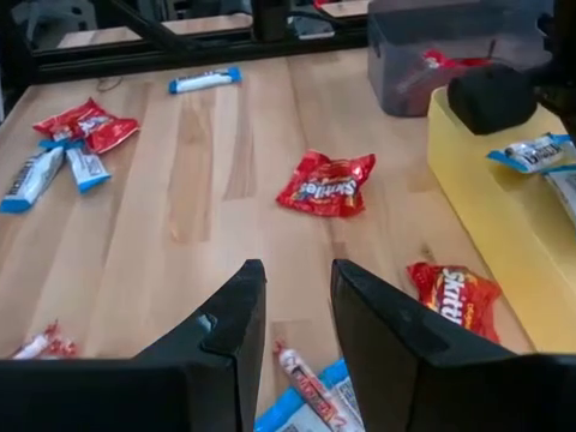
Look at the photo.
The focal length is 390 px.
1. I want to know how far the spot at x=420, y=286 is from the camera.
(1) 147 millimetres (2) 280 millimetres (3) 77 millimetres
(2)
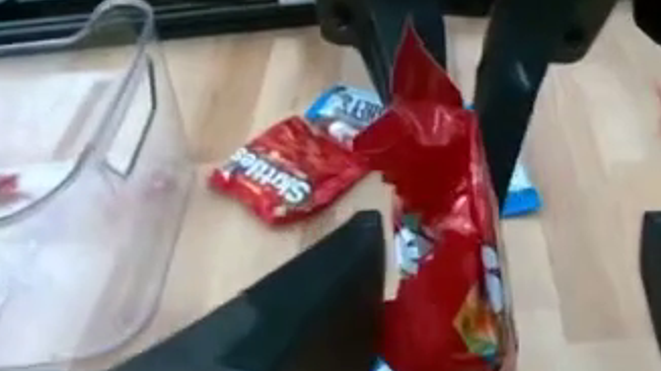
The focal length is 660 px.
2. I want to know how far the spot at x=37, y=278 is from the camera.
(1) 178 millimetres (2) 392 millimetres
(2)
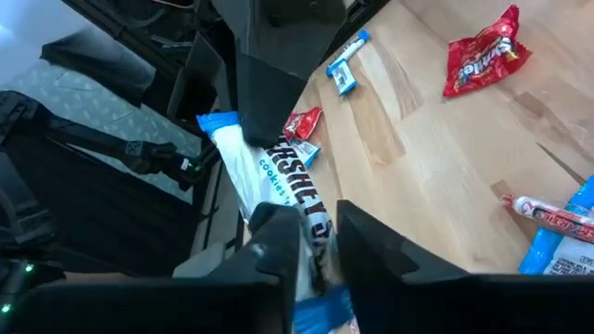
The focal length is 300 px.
3. I want to know how far the spot at x=427, y=237 is from the camera.
(1) 543 millimetres (2) 1184 millimetres (3) 249 millimetres
(3)
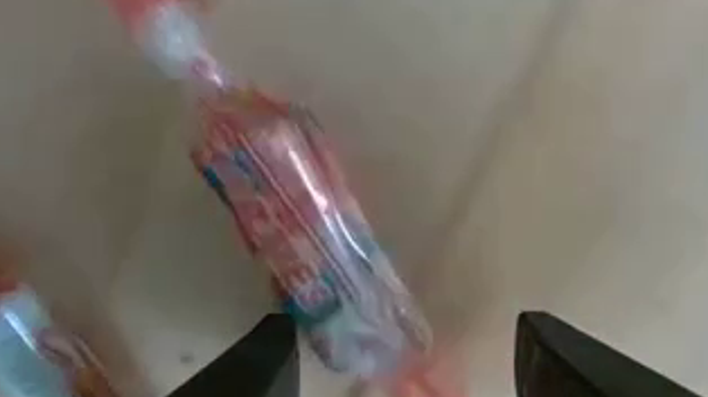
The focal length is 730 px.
4. I want to know how far the spot at x=668, y=16 is from the camera.
(1) 56 millimetres (2) 353 millimetres (3) 104 millimetres (4) 191 millimetres
(3)
